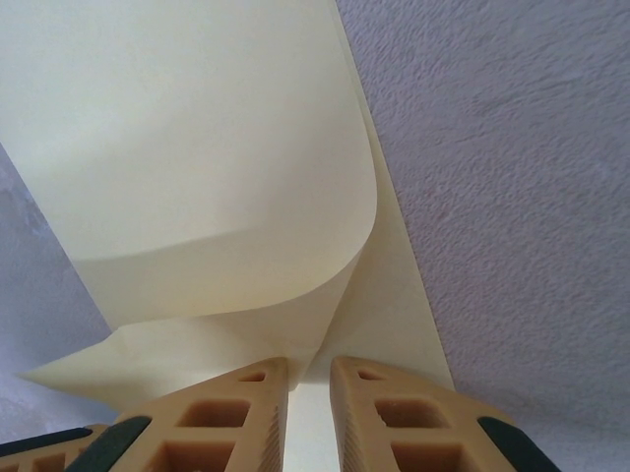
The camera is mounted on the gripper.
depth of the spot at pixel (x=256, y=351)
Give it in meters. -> The spot at pixel (x=256, y=351) sits about 0.10 meters away.
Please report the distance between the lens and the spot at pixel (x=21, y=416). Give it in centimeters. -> I'd estimate 19 centimeters.
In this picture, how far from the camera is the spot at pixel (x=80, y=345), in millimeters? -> 139 millimeters or so.
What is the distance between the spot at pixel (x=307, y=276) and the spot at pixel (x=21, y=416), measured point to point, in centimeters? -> Best guess: 20 centimeters.
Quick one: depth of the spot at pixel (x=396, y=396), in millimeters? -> Looks like 71 millimeters.
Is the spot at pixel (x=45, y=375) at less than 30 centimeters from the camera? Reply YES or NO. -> YES
